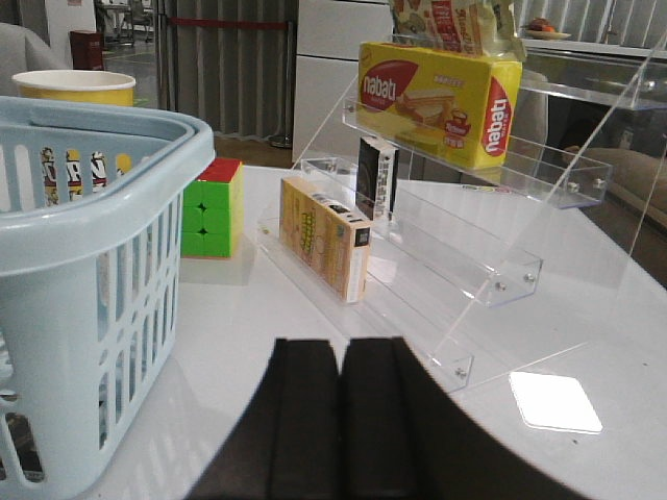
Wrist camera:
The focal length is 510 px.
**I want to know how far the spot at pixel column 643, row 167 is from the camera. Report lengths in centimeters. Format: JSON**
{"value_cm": 40.3}

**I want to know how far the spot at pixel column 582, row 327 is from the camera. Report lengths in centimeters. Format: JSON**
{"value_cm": 50.6}

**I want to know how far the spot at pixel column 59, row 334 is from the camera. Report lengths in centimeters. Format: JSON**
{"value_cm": 22.9}

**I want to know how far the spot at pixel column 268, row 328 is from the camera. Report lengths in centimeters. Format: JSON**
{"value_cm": 46.0}

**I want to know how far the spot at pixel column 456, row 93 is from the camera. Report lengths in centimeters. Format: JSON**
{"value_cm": 45.0}

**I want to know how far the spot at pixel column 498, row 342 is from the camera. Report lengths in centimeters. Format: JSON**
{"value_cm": 47.0}

